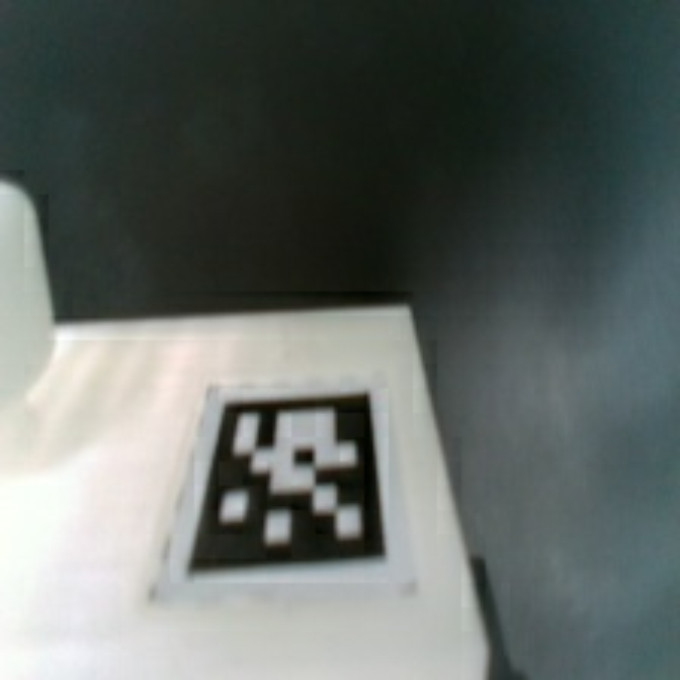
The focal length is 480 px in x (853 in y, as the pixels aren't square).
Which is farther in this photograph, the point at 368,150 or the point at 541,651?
the point at 541,651

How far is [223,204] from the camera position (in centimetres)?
10.1

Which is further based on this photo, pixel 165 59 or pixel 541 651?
pixel 541 651

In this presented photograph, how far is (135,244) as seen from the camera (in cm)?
10.3

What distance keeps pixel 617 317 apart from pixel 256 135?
0.262 ft

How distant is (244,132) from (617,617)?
11.0 cm

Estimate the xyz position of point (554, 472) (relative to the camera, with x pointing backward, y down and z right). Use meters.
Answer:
(-0.112, 0.018, 0.048)

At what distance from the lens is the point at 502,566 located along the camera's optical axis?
0.384ft

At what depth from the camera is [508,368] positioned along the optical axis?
0.107 m

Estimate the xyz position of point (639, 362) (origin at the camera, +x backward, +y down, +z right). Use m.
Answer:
(-0.106, 0.003, 0.065)

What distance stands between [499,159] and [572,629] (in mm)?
70

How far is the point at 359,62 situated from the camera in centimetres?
9.4

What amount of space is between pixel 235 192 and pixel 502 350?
61 millimetres

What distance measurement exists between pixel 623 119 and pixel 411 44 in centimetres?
4.3

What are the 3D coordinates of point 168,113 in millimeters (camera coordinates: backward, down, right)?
(-97, -25, -36)

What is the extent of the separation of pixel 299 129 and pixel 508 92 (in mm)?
42

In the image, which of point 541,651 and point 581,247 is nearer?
point 581,247

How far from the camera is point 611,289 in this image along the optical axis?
4.04 inches

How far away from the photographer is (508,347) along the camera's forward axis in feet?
0.347

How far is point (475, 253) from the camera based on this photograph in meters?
0.102

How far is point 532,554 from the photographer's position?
11.6 centimetres
